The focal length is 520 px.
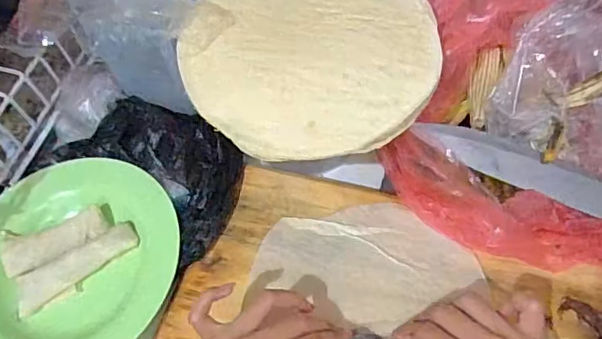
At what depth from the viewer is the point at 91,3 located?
47.3 cm

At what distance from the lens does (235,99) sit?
375 mm

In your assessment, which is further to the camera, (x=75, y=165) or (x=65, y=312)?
(x=75, y=165)

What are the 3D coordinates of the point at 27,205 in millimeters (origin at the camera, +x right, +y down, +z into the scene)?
(-249, 33, 477)

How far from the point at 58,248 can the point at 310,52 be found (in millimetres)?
277

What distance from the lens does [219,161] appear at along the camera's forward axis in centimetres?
47.7

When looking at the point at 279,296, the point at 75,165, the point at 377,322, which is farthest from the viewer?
the point at 75,165

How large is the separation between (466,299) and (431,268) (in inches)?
2.64

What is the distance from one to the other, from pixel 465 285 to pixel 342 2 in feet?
0.802

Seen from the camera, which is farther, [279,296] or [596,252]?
[596,252]

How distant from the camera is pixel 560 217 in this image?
41.1 centimetres

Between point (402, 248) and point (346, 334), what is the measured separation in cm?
9.0

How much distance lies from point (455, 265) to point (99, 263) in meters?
0.302

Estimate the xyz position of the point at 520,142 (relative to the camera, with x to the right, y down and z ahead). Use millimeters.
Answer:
(177, -22, 414)

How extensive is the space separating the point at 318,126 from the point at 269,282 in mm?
139

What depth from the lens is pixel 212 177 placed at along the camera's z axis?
47.0 centimetres

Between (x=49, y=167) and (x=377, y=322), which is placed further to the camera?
(x=49, y=167)

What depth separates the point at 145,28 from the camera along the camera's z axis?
0.492 m

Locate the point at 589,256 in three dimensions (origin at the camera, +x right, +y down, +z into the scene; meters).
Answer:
(0.228, 0.068, 0.405)

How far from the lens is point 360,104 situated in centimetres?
36.7

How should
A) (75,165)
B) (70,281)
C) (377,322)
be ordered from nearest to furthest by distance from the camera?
(377,322)
(70,281)
(75,165)

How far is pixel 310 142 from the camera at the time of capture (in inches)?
14.25

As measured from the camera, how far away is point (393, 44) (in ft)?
1.275
